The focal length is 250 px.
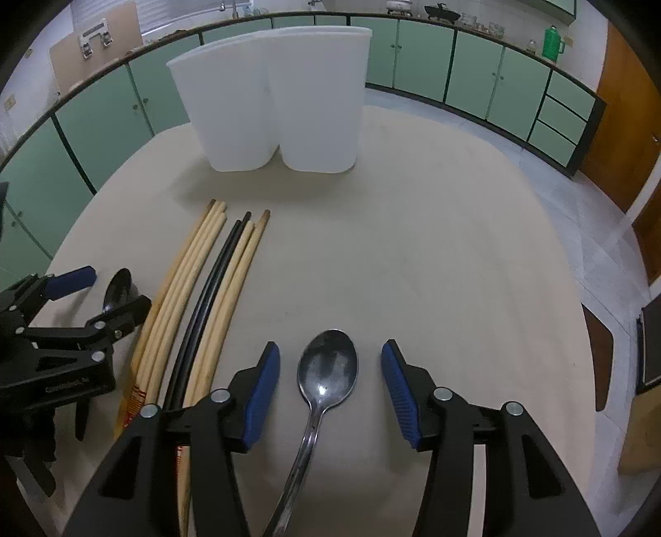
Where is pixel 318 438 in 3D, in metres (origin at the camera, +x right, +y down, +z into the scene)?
(-0.005, 0.072, 0.101)

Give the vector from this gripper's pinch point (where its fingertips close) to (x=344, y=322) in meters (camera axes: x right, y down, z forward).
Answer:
(0.006, -0.015, 0.002)

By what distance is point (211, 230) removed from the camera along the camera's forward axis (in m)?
0.17

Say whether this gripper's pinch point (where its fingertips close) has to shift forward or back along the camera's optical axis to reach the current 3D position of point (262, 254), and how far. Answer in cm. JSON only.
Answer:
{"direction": "forward", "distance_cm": 2.6}

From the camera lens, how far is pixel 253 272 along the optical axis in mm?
149

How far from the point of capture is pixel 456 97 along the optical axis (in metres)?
1.40

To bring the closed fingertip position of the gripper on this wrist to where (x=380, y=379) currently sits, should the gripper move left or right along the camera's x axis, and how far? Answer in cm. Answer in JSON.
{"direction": "right", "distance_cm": 2.3}

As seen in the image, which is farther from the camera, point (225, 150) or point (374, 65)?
point (374, 65)

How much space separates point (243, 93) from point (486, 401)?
0.25 metres

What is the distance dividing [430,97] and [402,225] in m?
2.16

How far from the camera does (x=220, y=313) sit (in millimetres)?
131

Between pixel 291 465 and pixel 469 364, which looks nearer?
pixel 291 465

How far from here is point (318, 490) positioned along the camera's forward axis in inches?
3.40

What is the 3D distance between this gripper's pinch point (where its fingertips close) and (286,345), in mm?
24

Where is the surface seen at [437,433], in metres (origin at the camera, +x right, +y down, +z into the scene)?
(0.032, 0.046, 0.062)

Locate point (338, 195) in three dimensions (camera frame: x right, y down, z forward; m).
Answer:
(0.006, -0.065, 0.183)

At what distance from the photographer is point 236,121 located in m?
0.16

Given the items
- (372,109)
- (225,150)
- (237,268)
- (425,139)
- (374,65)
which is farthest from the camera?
(374,65)

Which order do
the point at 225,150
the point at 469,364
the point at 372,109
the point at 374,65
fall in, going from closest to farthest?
the point at 469,364
the point at 225,150
the point at 372,109
the point at 374,65

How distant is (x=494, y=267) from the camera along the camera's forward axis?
146 mm

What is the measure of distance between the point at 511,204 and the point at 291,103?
0.667 ft

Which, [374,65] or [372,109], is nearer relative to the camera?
[372,109]

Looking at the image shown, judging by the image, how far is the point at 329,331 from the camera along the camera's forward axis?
124 mm

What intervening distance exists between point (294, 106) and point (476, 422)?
20.1 centimetres

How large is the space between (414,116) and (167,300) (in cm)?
33.0

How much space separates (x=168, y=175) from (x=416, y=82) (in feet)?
7.14

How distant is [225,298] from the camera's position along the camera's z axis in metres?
0.14
